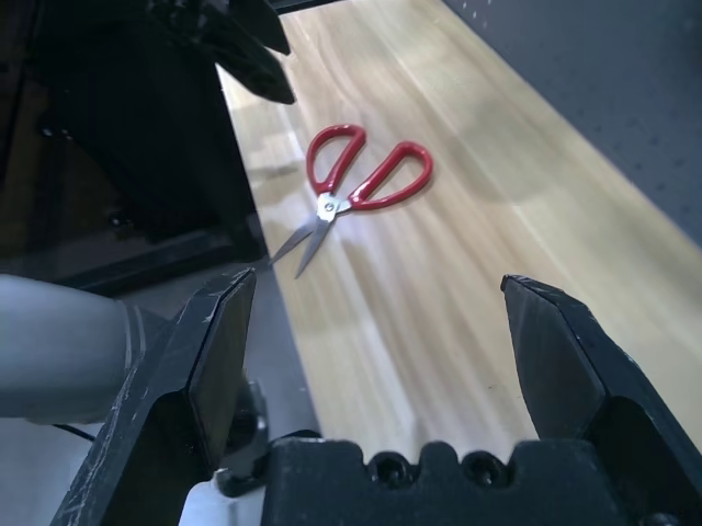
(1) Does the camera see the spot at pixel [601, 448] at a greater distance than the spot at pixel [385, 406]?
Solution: no
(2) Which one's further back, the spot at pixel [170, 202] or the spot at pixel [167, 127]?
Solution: the spot at pixel [170, 202]
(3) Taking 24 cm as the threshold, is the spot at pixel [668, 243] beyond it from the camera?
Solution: yes
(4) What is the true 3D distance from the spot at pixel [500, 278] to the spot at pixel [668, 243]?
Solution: 12.8 cm
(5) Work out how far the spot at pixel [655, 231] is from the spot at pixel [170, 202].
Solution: 95.4 cm
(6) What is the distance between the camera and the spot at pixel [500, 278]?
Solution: 30.4 cm
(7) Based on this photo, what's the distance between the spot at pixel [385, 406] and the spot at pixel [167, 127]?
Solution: 77.6 cm
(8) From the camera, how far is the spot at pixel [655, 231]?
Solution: 31.8 cm
